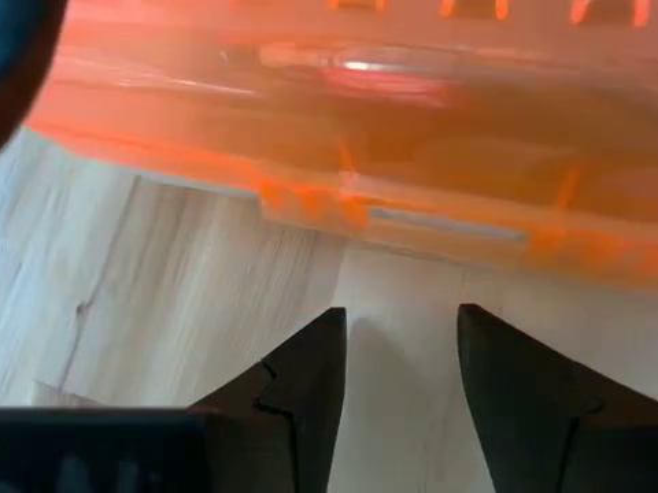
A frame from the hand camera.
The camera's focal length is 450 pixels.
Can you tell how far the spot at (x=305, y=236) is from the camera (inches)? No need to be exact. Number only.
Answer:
5
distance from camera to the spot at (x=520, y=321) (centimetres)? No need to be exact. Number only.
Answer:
10
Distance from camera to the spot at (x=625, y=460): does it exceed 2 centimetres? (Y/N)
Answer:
Y
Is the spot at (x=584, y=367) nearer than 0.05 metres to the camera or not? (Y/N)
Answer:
N
